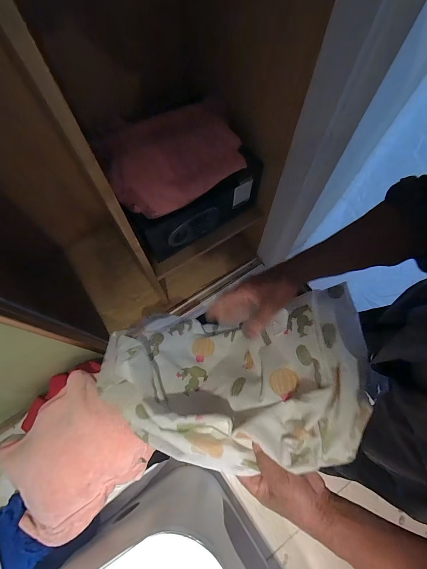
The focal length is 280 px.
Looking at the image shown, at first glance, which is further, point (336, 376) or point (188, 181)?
point (188, 181)

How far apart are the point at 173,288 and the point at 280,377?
702mm

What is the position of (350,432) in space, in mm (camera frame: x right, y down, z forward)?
(177, 191, 345)

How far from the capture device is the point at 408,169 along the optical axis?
1.785 ft

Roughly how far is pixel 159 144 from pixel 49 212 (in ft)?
1.66

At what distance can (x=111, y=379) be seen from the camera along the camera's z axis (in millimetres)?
496

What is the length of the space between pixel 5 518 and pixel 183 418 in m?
0.81

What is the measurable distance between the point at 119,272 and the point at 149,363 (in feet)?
2.28

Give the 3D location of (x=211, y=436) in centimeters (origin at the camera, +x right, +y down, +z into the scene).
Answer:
(-0.2, 23.1, 41.4)

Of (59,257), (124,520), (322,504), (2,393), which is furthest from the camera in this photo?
(59,257)

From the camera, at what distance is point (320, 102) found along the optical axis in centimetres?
55.5

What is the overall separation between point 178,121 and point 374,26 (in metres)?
0.44

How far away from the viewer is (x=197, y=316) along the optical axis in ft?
3.54

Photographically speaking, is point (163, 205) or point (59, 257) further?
point (59, 257)

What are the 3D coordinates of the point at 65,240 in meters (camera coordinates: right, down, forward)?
(-0.539, -0.158, 1.029)

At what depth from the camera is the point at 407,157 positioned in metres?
0.54

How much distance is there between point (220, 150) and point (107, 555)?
1062 mm

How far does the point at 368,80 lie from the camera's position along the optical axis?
49.9 cm

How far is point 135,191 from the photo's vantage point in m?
0.70

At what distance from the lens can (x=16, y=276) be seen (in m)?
1.02

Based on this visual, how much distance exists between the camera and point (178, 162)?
716 mm

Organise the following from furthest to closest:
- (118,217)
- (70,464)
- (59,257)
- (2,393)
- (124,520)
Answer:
(59,257) → (2,393) → (124,520) → (70,464) → (118,217)

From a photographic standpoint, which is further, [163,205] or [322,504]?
[163,205]
